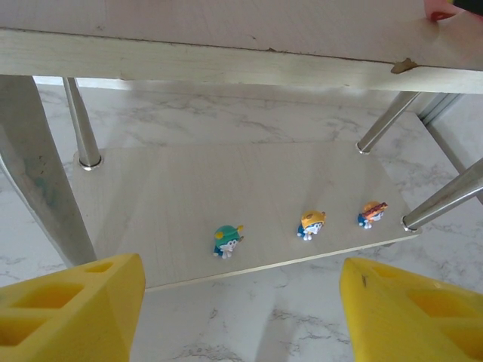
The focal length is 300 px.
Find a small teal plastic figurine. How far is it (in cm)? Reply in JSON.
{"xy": [227, 235], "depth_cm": 32.9}
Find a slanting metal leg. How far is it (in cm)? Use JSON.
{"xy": [31, 164], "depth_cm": 13.8}
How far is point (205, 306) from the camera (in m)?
0.382
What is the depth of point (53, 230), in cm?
18.4
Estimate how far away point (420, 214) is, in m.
0.440
